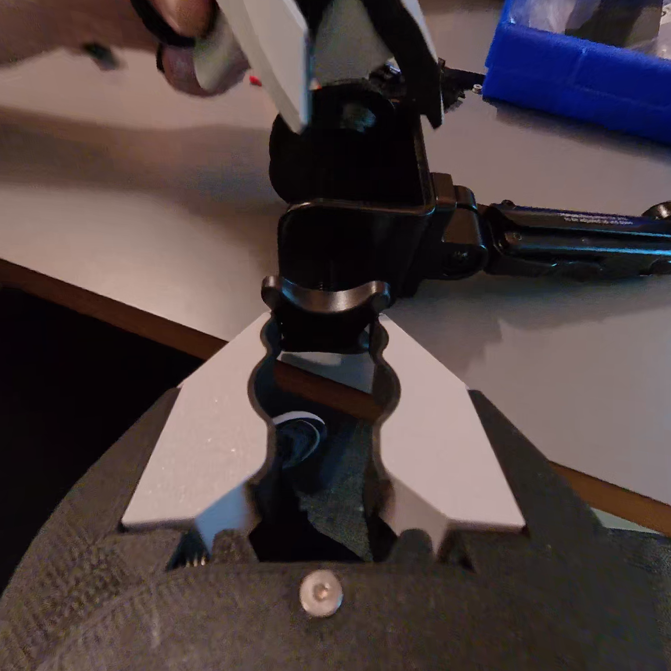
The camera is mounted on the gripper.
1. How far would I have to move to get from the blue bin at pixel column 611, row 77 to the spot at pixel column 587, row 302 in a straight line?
19.4 cm
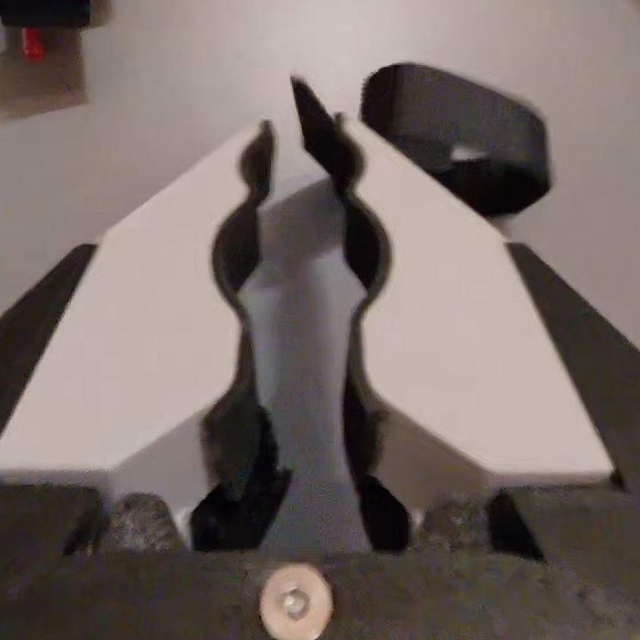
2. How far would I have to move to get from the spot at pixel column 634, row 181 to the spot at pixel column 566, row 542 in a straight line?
16.9 cm
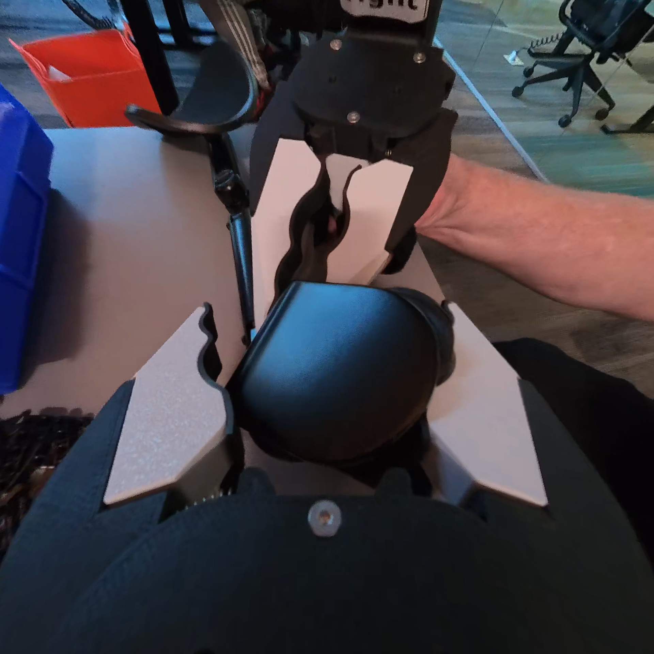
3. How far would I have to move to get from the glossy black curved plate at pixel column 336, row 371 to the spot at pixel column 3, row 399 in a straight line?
22.0 cm
